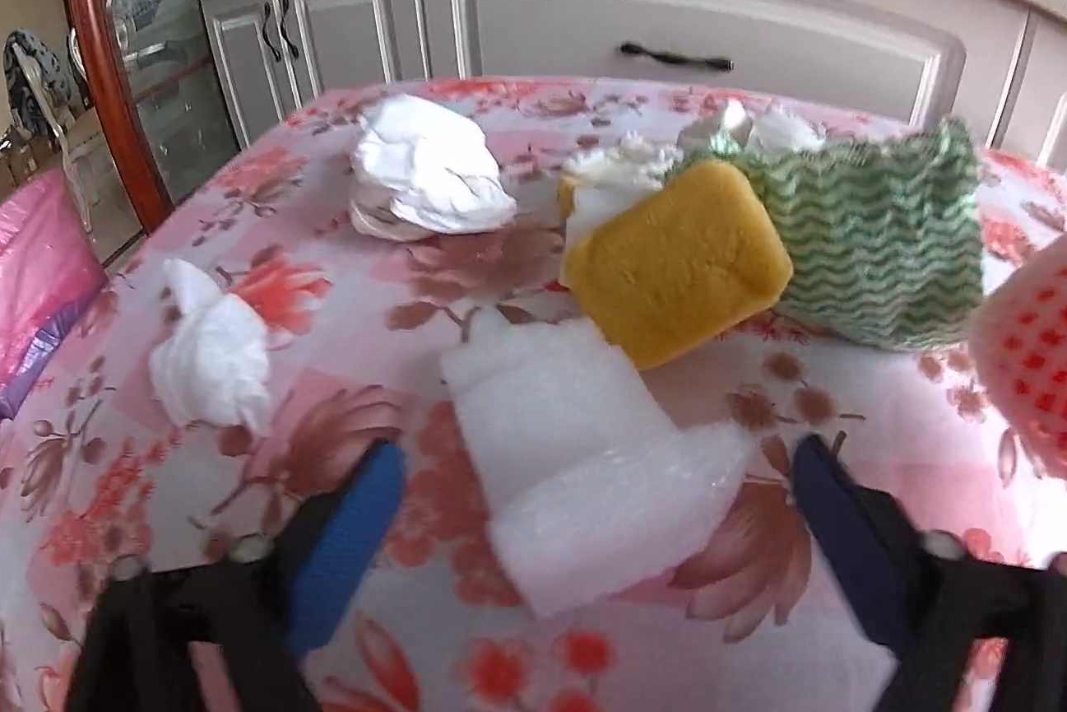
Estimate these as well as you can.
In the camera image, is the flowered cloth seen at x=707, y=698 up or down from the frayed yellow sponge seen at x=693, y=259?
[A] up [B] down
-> [B]
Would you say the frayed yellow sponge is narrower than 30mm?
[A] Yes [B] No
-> [B]
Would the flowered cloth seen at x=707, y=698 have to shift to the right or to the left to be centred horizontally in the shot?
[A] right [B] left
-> [B]
